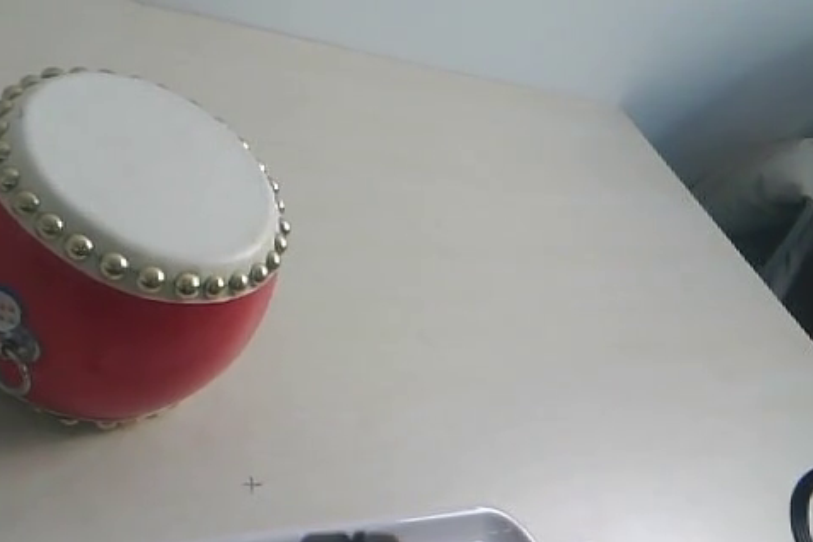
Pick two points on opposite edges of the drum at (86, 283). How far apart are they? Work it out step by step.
Physical span ≈ 14.4 cm
Endpoints: (27, 401), (179, 98)
Span in the image = √((179 - 27)² + (401 - 98)²) = 339 px
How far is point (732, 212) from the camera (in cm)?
107.1
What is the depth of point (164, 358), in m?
0.328
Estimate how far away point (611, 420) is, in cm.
59.1
